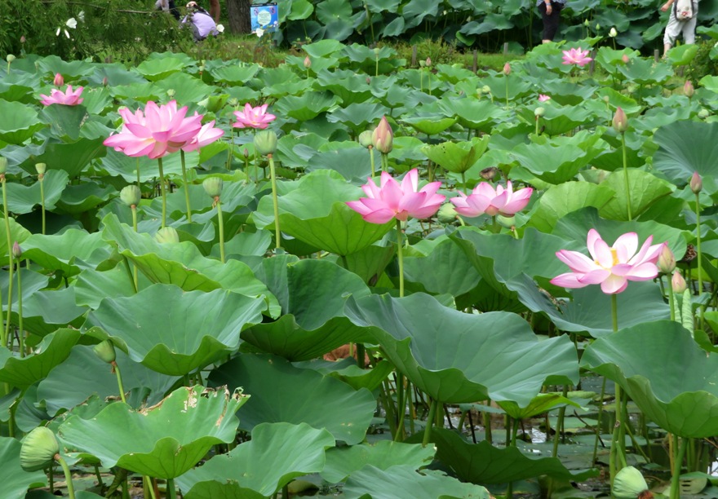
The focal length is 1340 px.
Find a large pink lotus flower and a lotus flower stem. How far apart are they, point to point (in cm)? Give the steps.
Large pink lotus flower: at (609, 263), depth ~ 278.6 cm
Lotus flower stem: at (275, 201), depth ~ 325.5 cm
Offset across the image ~ 74.2 cm
Depth offset = 325.5 - 278.6 = 46.9 cm
Distance = sqrt(offset across the image**2 + depth offset**2) = sqrt(74.2**2 + 46.9**2) = 87.8 cm
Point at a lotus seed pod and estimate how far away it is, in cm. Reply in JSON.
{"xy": [38, 449], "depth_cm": 239.3}
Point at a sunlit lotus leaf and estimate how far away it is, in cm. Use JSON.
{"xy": [463, 349], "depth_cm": 279.0}
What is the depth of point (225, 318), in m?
2.762
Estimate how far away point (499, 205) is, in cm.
334.9
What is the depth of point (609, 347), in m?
2.700
